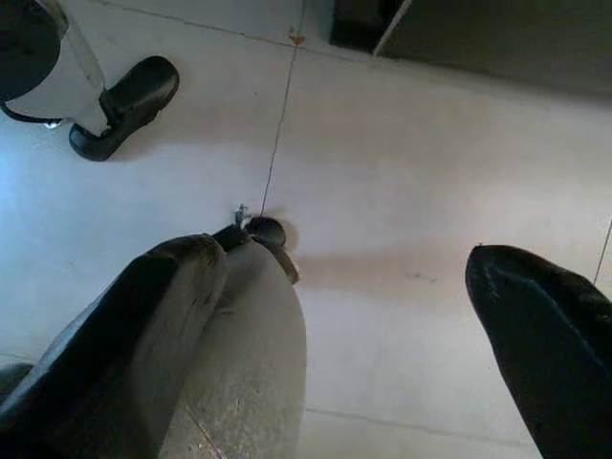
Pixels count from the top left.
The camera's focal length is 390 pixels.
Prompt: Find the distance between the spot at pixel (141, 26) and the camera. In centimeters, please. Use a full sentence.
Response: The estimated depth of the spot at pixel (141, 26) from the camera is 56.0 cm.

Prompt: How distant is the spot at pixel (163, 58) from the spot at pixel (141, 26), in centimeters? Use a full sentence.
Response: The direct distance between the spot at pixel (141, 26) and the spot at pixel (163, 58) works out to 5.8 cm.

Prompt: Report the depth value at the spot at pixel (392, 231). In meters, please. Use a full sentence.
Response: The spot at pixel (392, 231) lies at roughly 0.619 m from the camera.

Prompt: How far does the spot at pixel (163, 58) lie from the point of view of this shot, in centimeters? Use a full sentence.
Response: Relative to the camera, the spot at pixel (163, 58) sits at a depth of 56.1 cm.

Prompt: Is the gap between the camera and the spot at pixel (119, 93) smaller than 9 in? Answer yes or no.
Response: no

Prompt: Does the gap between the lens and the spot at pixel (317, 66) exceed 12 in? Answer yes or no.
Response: yes

